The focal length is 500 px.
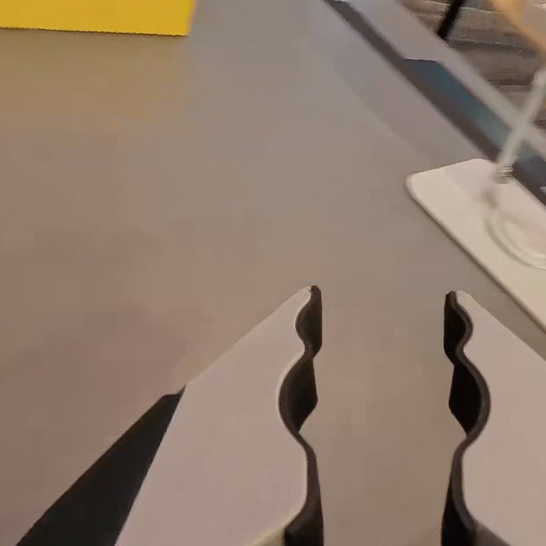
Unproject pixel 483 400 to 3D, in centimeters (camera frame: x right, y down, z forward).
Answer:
(3.9, 2.4, 8.5)

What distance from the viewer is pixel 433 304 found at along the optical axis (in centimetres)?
37.3

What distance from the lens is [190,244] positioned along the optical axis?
0.350 meters

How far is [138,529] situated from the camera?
0.070 meters

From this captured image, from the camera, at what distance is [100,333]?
11.34 inches

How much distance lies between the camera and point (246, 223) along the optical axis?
1.243 ft

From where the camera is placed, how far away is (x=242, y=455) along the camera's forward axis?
0.080m

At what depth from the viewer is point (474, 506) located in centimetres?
6.4

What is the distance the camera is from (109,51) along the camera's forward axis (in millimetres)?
477

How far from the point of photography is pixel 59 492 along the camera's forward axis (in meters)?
0.228

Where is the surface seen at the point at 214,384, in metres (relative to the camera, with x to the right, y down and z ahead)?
(-0.010, 0.022, 0.099)
